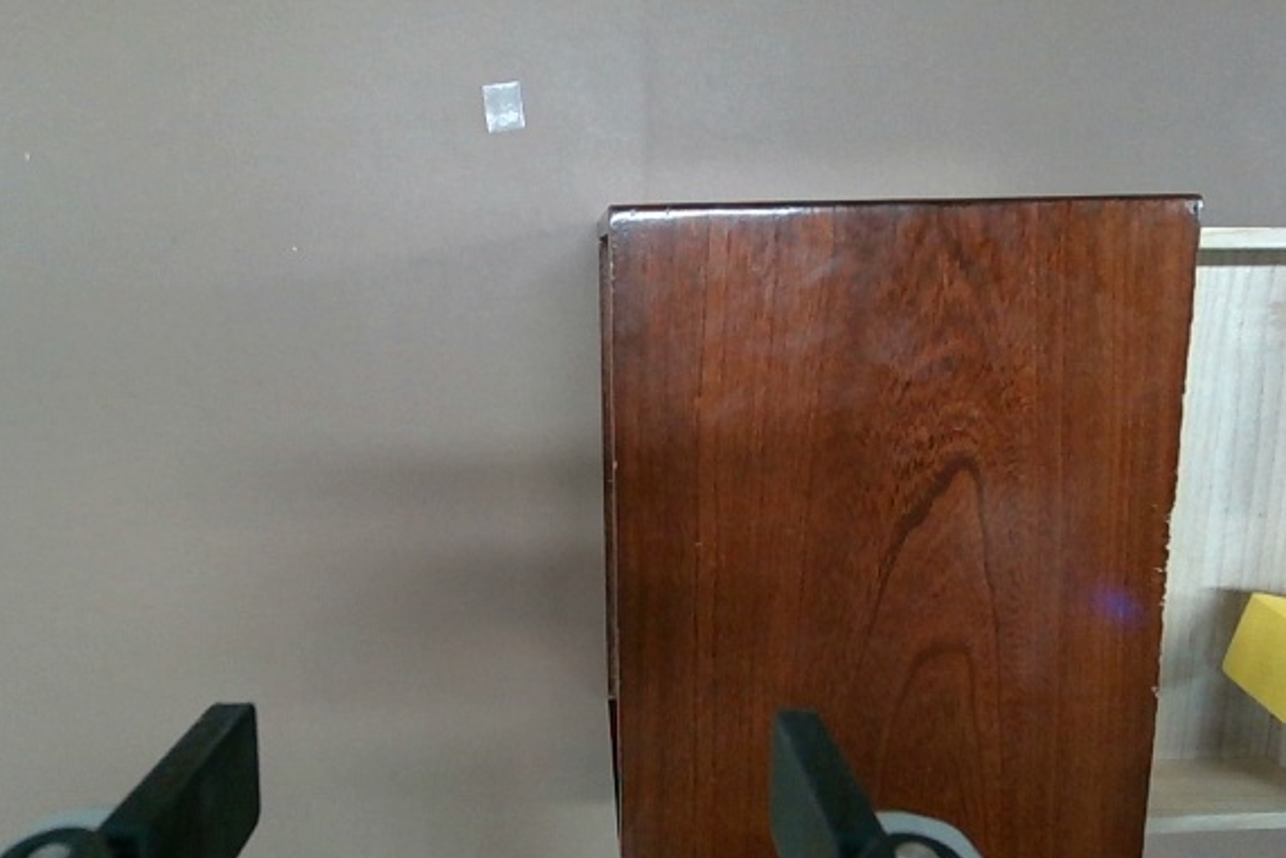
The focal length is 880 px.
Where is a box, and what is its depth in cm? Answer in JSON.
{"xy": [890, 528], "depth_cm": 39.4}
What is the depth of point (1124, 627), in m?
0.403
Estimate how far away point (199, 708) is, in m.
0.628
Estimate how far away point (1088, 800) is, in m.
0.418
